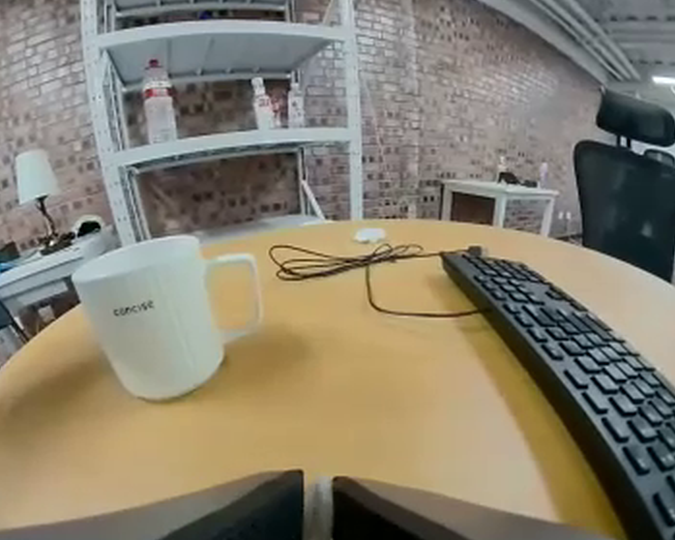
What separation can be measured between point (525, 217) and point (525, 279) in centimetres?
309.2

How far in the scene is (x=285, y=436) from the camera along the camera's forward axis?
0.14 meters

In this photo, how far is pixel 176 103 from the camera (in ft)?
4.38

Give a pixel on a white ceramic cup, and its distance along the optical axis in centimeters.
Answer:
(159, 314), 15.4 centimeters

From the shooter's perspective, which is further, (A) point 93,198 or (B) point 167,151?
(A) point 93,198

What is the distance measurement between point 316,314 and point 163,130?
1.01 meters

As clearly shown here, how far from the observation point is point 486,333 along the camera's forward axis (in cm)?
22.8

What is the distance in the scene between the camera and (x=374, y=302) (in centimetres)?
29.0

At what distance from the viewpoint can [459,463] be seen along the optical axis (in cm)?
11.8

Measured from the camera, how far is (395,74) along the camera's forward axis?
179.9 cm

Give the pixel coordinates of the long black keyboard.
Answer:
(614, 384)

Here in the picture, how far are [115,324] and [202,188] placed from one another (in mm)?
1551

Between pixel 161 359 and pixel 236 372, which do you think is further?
pixel 236 372

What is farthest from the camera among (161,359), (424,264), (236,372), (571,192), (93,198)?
(571,192)

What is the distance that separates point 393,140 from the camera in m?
1.93

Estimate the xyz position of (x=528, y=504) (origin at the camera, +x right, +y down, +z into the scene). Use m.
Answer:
(0.089, 0.099, 0.092)

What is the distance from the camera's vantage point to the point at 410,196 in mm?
2118

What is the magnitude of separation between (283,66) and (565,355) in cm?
167.3

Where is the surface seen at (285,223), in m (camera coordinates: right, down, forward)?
(-0.257, -0.235, 1.465)
